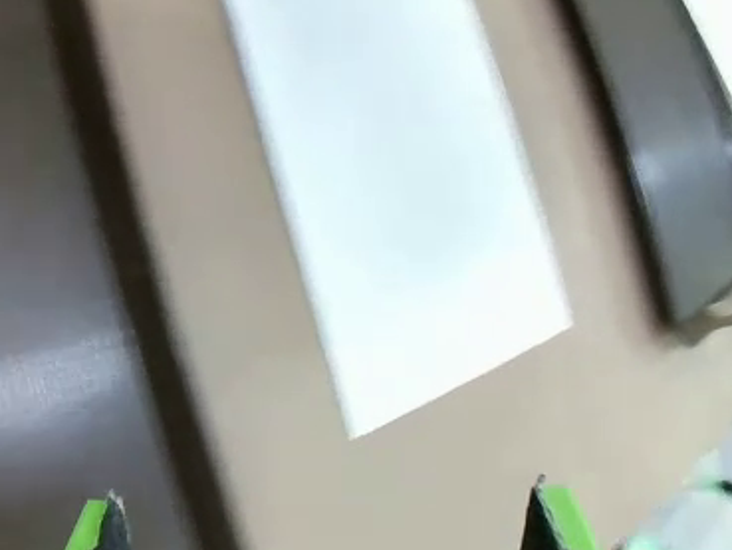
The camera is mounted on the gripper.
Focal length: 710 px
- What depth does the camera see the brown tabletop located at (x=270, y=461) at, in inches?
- about 15.1 inches
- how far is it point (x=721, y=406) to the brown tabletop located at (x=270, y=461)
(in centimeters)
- about 53.4 centimeters
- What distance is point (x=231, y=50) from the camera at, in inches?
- about 16.1 inches
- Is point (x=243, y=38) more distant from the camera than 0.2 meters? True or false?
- true
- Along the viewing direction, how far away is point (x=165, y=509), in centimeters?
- about 34.2 centimeters
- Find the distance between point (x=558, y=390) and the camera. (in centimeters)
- about 53.4 centimeters
